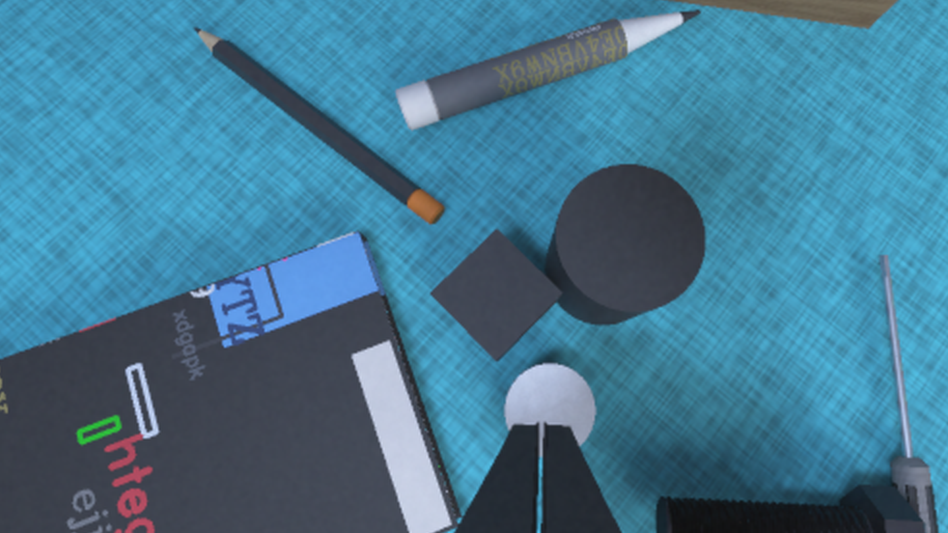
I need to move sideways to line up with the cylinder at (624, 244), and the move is 3 centimetres right.
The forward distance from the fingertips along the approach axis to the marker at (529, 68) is 17 centimetres.
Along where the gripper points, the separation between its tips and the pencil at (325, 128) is 15 centimetres.
